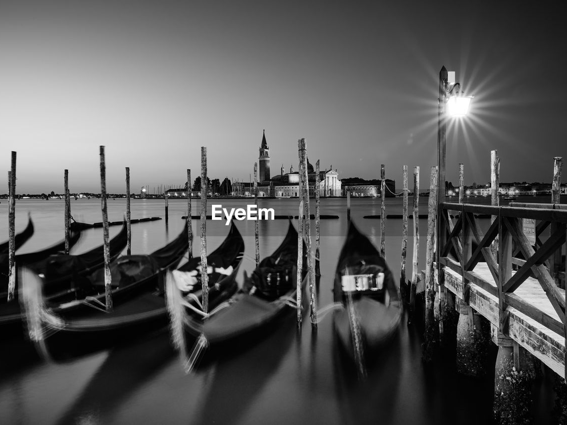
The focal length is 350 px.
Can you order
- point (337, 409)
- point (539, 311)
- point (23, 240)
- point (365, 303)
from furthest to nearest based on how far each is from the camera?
point (23, 240) → point (365, 303) → point (337, 409) → point (539, 311)

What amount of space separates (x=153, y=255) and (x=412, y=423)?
17.7 ft

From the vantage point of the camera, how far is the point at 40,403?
11.2ft

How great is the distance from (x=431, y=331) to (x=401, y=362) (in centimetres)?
56

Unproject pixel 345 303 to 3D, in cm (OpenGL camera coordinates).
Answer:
(96, -140, -542)

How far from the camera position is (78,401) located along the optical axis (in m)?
3.42

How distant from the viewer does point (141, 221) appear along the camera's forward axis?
23474mm

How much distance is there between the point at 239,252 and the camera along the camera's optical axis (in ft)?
23.1

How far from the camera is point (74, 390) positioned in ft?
11.7

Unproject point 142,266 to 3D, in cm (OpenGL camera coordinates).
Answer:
(-243, -93, -616)

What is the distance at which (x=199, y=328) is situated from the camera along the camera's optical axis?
4413 millimetres

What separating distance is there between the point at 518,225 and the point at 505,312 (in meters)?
0.58

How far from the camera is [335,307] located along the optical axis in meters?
5.70

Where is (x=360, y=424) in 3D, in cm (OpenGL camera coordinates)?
(68, -187, -310)

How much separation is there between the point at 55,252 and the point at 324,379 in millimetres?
6501

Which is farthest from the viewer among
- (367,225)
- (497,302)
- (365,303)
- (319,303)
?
(367,225)

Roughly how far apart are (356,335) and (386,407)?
1287mm

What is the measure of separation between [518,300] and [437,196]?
5.51 ft

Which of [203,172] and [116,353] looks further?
[203,172]

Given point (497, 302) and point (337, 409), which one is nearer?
point (497, 302)

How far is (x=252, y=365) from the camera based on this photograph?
159 inches

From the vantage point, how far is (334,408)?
10.9 ft
